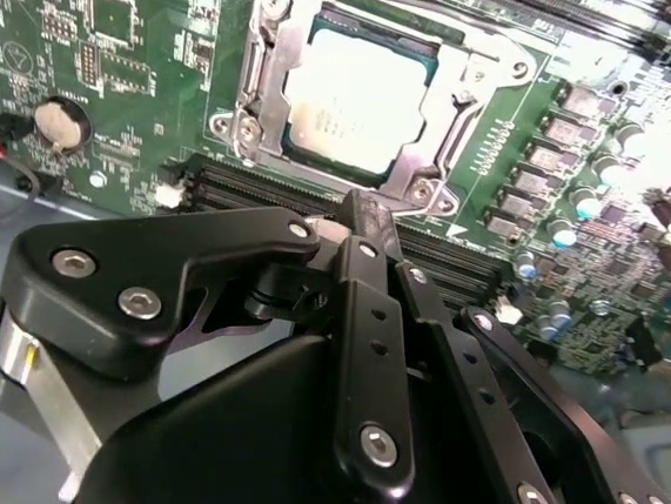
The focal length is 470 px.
Input: Find out if the green motherboard seen at (107, 41) is farther than 80 mm from the camera
Yes or no?
Output: Yes.
Input: What's the distance from my viewpoint to the metal-framed socket seen at (261, 53) (millimetres)? Roughly is fine.
Output: 156 mm.
Input: What's the range from the camera to pixel (40, 56) (millimetres)? Roughly is fine.
Output: 177 mm.
Input: Compute the norm of the vector from the metal-framed socket seen at (261, 53) to the green motherboard seen at (107, 41). Report lengths in millimetres. Roughly is fine.
Output: 61 mm.
Input: i need the depth for pixel (453, 345)
Report lengths in millimetres. Roughly is fine.
Output: 94 mm.
Input: Give me the direct distance from pixel (550, 237) to pixel (453, 345). Report lengths in millimetres. Roughly is fine.
Output: 108 mm.
Input: how far away is pixel (550, 237) from the camera in this shot
Report lengths in millimetres. Roughly is fine.
Output: 181 mm.
Input: depth of pixel (135, 397)
Report lengths in millimetres. Roughly is fine.
Output: 69 mm.
